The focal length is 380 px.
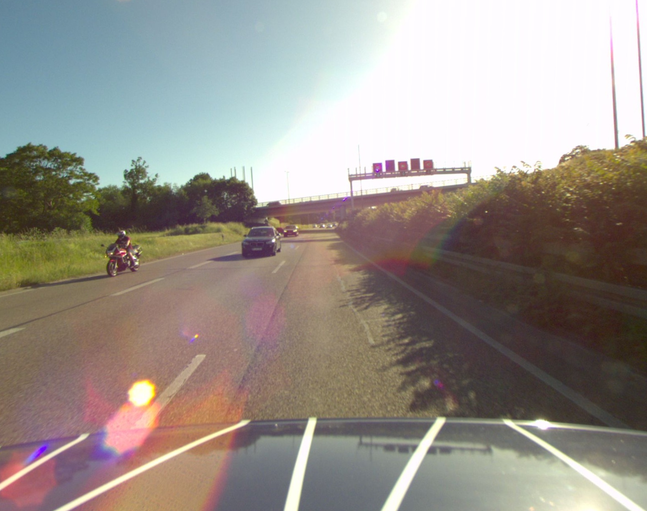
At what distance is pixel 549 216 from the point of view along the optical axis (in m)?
6.00

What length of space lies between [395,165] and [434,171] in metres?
5.68

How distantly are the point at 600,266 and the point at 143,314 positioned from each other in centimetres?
763

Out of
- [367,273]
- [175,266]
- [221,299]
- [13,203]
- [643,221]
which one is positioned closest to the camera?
[643,221]

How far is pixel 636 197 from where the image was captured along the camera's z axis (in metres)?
4.58

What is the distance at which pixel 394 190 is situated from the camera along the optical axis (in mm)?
77457

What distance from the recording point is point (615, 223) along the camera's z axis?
16.2ft

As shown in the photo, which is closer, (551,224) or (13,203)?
(551,224)

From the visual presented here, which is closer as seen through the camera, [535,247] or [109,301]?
[535,247]

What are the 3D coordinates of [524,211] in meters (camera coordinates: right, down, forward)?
(3.71, -0.82, 7.08)

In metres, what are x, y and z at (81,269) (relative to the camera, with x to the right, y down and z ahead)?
(-9.82, 0.57, 15.23)

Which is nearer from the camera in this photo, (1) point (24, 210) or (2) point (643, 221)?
(2) point (643, 221)

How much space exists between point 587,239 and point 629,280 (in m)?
0.94

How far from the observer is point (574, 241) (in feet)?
17.3

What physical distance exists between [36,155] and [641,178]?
216ft

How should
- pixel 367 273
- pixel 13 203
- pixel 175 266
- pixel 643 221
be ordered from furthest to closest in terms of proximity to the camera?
1. pixel 13 203
2. pixel 175 266
3. pixel 367 273
4. pixel 643 221

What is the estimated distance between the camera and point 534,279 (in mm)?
6676

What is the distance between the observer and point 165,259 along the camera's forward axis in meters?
21.2

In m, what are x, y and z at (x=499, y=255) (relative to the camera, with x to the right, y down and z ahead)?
(3.41, -0.02, 7.51)

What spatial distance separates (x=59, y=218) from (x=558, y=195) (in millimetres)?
66619

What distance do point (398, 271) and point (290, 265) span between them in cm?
455

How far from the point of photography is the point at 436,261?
1075cm

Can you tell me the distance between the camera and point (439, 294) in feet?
29.6
